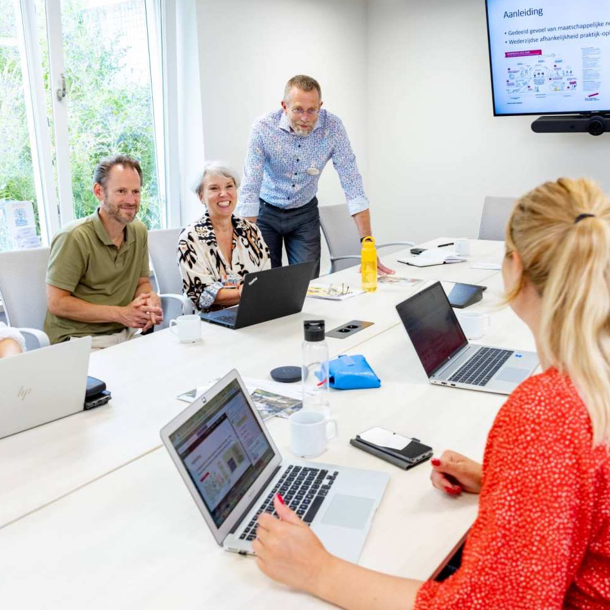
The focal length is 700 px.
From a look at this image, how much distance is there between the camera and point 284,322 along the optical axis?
2606 millimetres

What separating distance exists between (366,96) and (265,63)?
4.56ft

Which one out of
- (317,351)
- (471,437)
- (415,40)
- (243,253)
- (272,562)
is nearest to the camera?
(272,562)

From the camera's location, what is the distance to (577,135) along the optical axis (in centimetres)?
504

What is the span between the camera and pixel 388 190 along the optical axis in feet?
19.8

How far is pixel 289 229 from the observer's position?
420 centimetres

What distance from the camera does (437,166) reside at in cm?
570

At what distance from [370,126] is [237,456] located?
5074 millimetres

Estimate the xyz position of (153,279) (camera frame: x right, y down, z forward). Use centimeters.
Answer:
(-95, -16, 437)

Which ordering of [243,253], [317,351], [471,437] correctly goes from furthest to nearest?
[243,253], [317,351], [471,437]

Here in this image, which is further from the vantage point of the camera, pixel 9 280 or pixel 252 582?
pixel 9 280

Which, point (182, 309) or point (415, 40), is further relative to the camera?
point (415, 40)

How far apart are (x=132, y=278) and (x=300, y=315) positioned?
0.87 metres

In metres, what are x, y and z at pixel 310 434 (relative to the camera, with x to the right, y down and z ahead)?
(0.01, 0.28, 1.51)

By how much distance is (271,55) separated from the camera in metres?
4.85

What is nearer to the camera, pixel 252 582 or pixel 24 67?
pixel 252 582

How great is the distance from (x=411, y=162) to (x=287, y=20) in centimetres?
157

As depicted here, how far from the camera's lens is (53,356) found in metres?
1.64

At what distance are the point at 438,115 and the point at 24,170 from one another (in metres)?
3.28

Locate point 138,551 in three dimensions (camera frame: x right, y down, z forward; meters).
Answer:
(-0.29, 0.43, 1.21)

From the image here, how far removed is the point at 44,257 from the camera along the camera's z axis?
2902mm

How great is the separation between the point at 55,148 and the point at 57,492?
9.36ft

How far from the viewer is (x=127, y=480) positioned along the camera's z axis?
1455 mm
